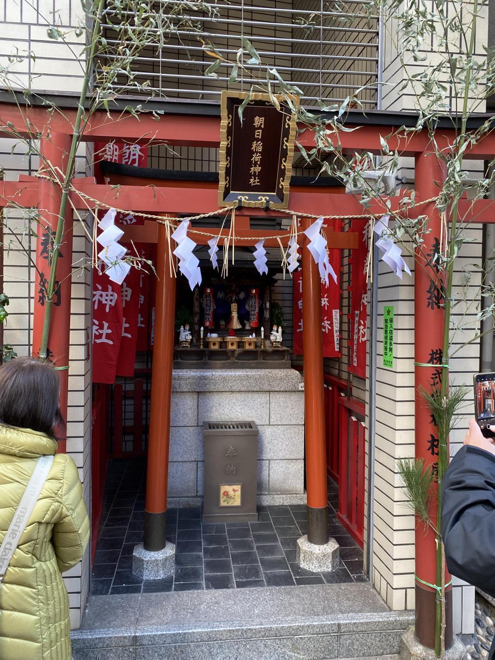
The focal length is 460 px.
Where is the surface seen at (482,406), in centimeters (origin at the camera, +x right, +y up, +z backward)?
(119, -39, -232)

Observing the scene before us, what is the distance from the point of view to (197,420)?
657 centimetres

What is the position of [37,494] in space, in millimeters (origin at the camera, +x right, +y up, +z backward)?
(-948, -744, -2061)

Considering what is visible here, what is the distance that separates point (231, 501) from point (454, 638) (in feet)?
9.83

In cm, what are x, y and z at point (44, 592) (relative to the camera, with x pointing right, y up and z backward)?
(-94, -122, -212)

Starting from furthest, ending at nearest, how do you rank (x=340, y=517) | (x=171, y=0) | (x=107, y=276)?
(x=340, y=517) > (x=107, y=276) > (x=171, y=0)

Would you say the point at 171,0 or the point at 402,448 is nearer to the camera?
the point at 171,0

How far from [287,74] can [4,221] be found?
8.17 metres

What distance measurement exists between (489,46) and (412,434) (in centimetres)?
408

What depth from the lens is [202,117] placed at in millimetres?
3541

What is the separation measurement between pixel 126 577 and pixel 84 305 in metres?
2.83

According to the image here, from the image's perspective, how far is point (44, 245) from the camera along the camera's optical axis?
127 inches

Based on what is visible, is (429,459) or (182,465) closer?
(429,459)

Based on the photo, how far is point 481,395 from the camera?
235 centimetres

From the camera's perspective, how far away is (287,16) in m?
10.0

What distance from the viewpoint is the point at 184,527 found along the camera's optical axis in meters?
5.91

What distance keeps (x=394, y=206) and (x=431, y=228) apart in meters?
0.34

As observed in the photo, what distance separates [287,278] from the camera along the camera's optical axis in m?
9.26

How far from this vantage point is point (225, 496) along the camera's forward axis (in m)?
6.09

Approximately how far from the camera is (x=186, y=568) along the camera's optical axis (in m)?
4.87

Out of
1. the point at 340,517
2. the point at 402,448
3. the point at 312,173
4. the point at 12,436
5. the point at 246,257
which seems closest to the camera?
the point at 12,436

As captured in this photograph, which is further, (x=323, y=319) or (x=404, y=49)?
(x=323, y=319)

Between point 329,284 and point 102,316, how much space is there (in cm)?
312
